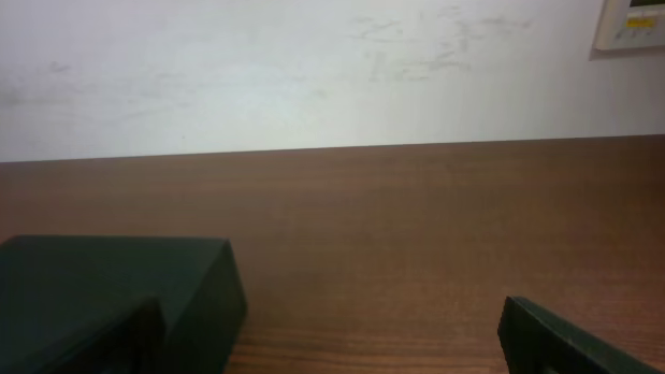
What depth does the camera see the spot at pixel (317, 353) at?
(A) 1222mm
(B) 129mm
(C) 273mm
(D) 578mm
(C)
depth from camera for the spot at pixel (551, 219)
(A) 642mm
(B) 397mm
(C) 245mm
(B)
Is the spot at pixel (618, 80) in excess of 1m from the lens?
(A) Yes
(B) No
(B)
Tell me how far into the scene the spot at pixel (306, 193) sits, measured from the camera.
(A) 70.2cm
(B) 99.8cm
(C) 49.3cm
(C)
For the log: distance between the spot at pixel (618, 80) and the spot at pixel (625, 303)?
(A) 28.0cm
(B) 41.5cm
(B)
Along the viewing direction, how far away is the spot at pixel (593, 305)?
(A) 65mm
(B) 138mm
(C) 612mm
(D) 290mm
(D)
